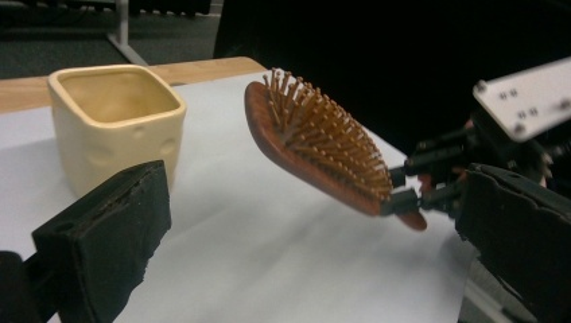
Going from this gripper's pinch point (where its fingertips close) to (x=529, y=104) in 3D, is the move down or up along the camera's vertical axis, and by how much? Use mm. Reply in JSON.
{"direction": "up", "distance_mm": 49}

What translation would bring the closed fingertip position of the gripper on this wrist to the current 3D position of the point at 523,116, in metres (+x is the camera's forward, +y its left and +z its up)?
(0.093, -0.160, 0.040)

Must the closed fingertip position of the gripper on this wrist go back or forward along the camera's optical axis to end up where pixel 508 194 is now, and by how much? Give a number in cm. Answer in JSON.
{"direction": "back", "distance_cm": 4.1}

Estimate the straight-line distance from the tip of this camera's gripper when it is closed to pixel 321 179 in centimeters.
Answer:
7.8

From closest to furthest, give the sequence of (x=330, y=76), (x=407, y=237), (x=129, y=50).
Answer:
(x=407, y=237) < (x=330, y=76) < (x=129, y=50)

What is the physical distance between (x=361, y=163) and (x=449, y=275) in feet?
0.829

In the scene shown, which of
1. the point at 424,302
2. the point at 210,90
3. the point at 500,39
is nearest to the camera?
the point at 424,302

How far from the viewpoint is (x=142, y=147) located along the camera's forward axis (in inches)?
9.12

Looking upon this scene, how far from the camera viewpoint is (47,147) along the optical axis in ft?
0.999

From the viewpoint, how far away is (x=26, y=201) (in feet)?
0.842

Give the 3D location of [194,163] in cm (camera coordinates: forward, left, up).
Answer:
(36.1, 11.2, -0.2)

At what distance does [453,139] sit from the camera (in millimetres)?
269

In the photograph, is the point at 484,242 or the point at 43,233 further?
the point at 484,242

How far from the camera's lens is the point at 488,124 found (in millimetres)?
232

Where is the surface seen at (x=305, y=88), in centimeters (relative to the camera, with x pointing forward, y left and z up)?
(22.1, -1.5, 5.6)

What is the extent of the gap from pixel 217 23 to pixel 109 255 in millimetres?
2694

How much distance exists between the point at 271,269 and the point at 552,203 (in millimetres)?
257

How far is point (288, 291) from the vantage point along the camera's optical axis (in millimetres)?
280

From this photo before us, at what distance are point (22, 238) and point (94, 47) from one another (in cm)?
169.7

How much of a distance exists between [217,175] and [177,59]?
1.647 meters

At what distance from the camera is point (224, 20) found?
141.6 centimetres

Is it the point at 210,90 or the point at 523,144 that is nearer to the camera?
the point at 523,144

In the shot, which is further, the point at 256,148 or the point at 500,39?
the point at 500,39

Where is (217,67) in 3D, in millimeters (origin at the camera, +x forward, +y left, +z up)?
(604, 141, 194)

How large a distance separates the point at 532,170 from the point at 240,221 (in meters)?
0.263

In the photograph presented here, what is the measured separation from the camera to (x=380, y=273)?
33.4cm

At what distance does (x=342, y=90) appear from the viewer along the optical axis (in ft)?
4.117
